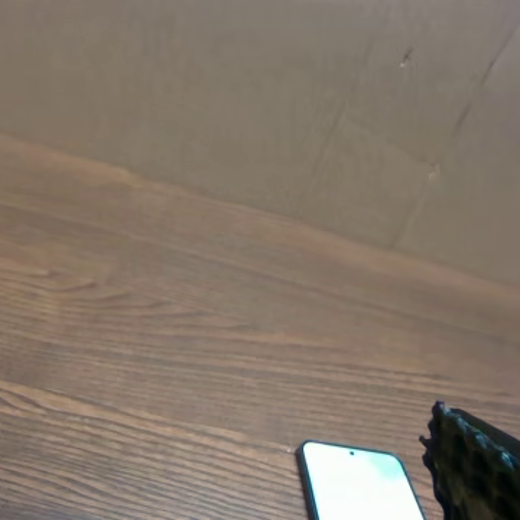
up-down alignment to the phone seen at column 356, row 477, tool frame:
18.3 centimeters down
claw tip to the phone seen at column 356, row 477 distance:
24.7 centimeters
